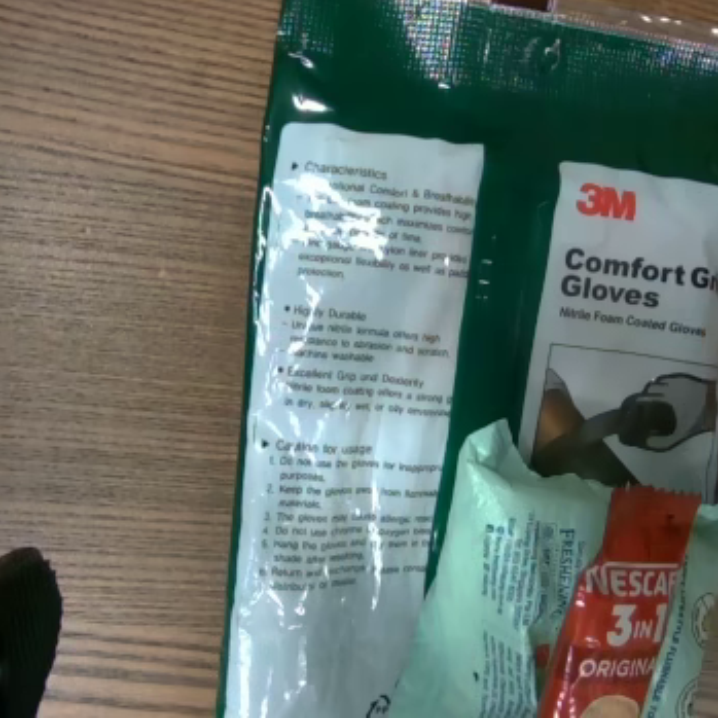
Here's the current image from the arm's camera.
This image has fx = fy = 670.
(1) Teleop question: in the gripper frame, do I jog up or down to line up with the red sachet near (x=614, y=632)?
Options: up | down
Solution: down
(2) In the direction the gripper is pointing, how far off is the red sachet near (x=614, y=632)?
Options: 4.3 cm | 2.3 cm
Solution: 2.3 cm
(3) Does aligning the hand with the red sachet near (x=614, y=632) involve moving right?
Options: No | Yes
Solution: Yes
